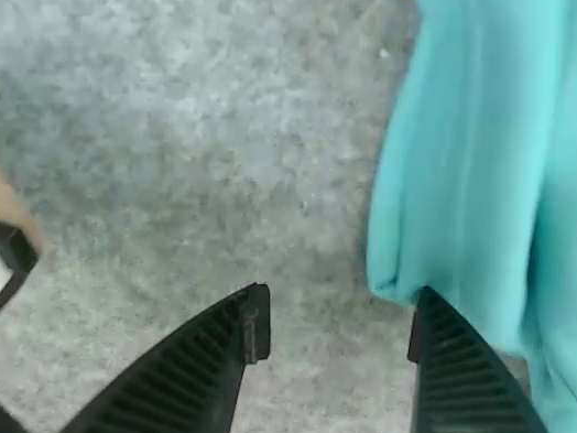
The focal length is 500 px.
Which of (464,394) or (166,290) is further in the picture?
(166,290)

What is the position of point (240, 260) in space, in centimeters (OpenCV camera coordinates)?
(-1.3, 1.2, 13.1)

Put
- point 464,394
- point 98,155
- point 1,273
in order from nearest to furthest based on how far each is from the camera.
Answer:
point 464,394
point 98,155
point 1,273

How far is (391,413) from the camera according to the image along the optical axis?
6.50 inches

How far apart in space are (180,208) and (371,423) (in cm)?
10.3

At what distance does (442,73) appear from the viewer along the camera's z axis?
0.318 ft

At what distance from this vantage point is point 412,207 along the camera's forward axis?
11.6cm

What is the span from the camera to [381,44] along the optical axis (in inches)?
3.72

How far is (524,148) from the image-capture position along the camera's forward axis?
0.317 feet

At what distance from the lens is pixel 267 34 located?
95mm

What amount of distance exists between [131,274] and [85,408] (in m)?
0.055

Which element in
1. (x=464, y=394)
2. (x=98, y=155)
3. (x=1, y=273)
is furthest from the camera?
(x=1, y=273)

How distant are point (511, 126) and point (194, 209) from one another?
2.88 inches

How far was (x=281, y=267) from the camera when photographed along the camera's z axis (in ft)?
0.428

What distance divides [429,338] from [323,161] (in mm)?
45

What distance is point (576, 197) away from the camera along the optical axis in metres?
0.098

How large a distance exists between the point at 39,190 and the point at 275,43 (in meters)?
0.069

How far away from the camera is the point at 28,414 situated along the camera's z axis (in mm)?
185

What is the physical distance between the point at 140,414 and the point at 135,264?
0.181 ft

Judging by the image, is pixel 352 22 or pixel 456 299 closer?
pixel 352 22

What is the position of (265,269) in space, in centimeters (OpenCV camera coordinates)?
(-0.6, 1.4, 13.2)

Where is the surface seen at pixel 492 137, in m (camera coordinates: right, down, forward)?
(0.041, -0.016, 0.099)

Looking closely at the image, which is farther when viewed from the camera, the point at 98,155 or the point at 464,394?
the point at 98,155
